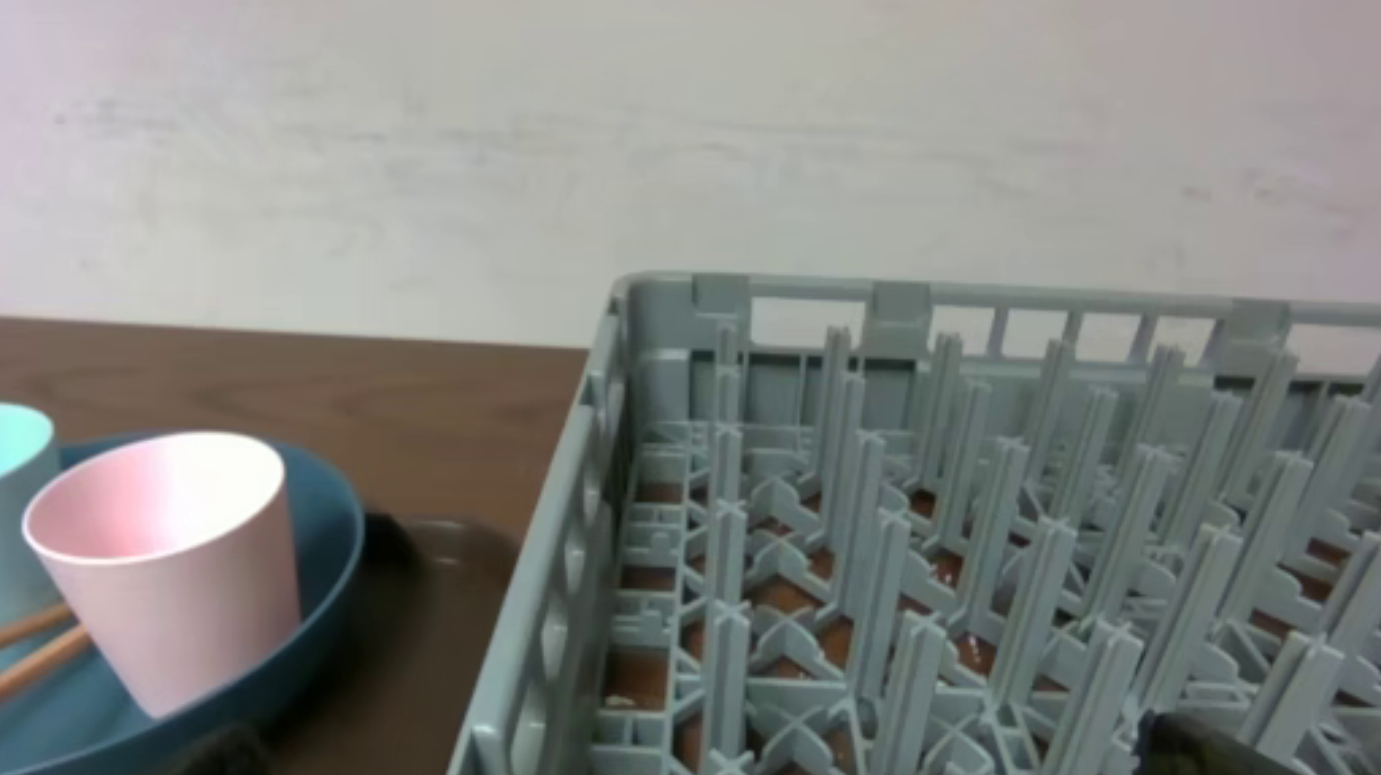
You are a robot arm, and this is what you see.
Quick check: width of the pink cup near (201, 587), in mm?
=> 72
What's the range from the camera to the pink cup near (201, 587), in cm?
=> 26.6
